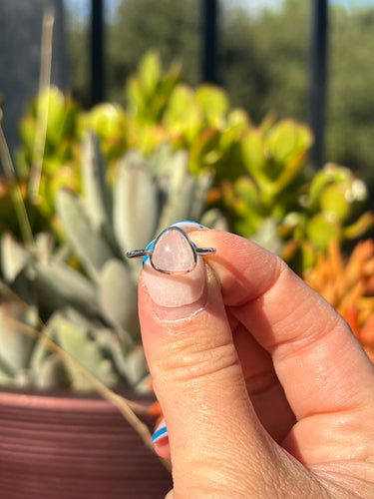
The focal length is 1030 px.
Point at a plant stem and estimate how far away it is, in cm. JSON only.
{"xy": [41, 109], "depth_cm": 71.1}
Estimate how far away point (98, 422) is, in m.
0.437
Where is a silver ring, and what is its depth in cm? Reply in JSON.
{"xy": [168, 252], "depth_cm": 26.1}
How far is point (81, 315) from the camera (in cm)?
52.6
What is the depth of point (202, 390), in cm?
26.9
